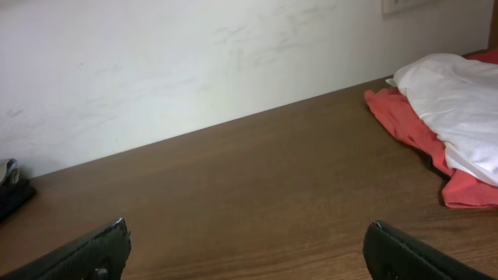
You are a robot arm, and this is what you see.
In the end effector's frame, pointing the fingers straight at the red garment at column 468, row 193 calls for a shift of 236 millimetres right and 93 millimetres down.
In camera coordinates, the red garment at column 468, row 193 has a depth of 268 millimetres.
